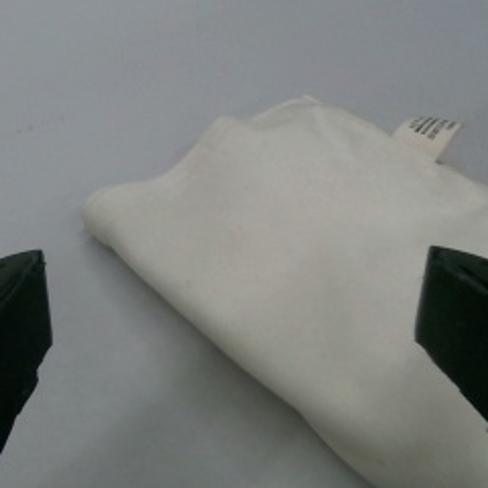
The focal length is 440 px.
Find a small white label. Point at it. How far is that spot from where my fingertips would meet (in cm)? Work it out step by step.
Where the fingertips would meet: pixel (223, 273), depth ≈ 11.4 cm
Small white label: pixel (425, 133), depth ≈ 18.7 cm
Forward = object depth - fingertip depth = 18.7 - 11.4 = 7.3 cm
Right of the fingertips ≈ 9.3 cm
Down from the fingertips ≈ -5.5 cm
Straight-line distance = √(forward² + right² + down²) = √(7.3² + 9.3² + (-5.5)²) = 13.0 cm
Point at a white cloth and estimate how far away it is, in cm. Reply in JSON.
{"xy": [281, 230], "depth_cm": 16.1}
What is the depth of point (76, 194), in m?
0.208
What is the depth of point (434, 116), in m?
0.244
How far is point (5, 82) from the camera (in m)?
0.266
